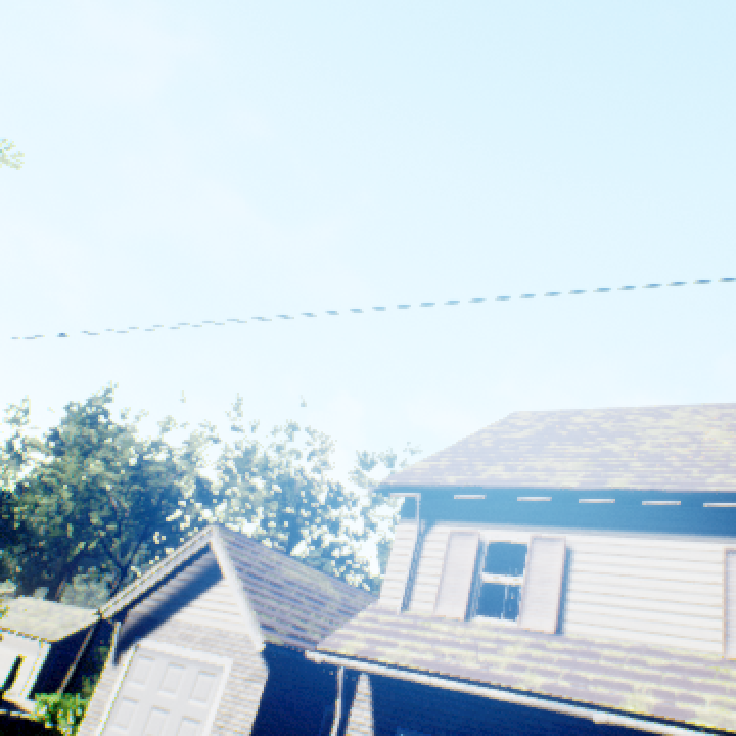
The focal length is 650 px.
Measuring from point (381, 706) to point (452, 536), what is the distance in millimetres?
3247

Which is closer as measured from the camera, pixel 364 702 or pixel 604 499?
pixel 604 499

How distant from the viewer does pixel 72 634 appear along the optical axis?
4576cm

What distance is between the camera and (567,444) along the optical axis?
579 inches

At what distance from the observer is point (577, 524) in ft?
37.5

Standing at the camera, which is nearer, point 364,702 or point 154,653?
point 364,702

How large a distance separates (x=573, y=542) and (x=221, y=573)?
870 cm

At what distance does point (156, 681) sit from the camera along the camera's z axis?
51.3ft

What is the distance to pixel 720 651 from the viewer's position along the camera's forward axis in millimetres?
9167

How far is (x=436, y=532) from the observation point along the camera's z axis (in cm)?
1313

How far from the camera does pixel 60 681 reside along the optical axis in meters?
45.5

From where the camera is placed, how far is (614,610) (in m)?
10.4

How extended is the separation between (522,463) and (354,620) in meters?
4.66

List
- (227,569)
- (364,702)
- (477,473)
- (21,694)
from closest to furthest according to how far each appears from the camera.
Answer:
(364,702)
(477,473)
(227,569)
(21,694)

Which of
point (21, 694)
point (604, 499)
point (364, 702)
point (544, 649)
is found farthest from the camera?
point (21, 694)

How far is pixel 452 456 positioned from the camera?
50.8ft

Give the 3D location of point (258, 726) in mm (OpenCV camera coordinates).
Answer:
(-2080, 7176, 13527)

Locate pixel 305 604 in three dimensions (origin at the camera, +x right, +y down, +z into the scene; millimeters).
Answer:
(-1396, 5748, 16299)

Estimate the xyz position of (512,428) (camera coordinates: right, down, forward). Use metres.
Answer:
(4.04, 1.64, 17.56)

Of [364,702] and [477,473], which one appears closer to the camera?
[364,702]

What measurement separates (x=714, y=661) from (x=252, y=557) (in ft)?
34.6

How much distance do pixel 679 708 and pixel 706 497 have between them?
10.6 feet

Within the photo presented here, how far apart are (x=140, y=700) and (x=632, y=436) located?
12705mm
